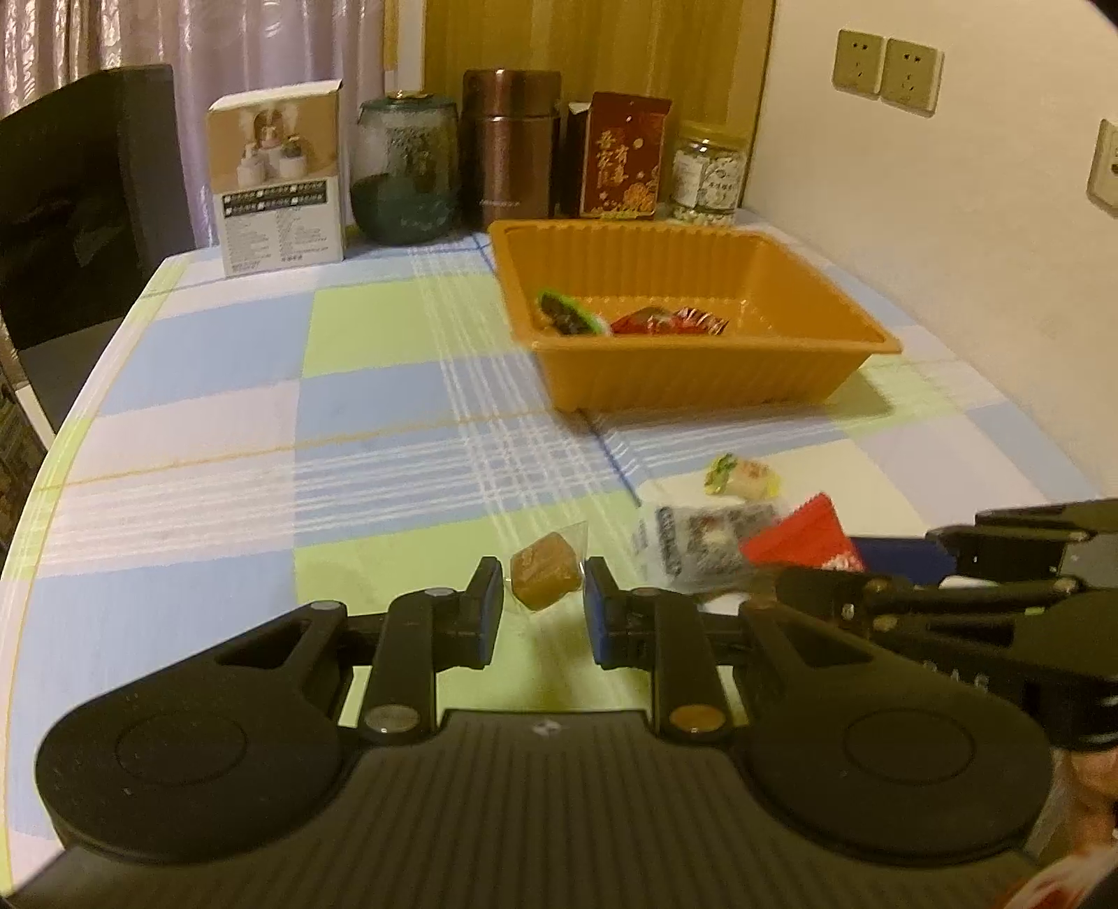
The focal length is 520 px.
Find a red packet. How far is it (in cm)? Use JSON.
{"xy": [809, 538], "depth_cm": 18.3}
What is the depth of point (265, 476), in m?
0.260
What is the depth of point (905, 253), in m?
0.489
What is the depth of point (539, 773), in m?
0.051
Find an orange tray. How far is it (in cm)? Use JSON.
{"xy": [762, 285], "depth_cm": 44.1}
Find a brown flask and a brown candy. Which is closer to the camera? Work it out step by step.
Brown flask: pixel (510, 108), depth ≈ 46.8 cm
Brown candy: pixel (545, 569), depth ≈ 14.7 cm
Compare the depths: 14.7 < 46.8
Closer: brown candy
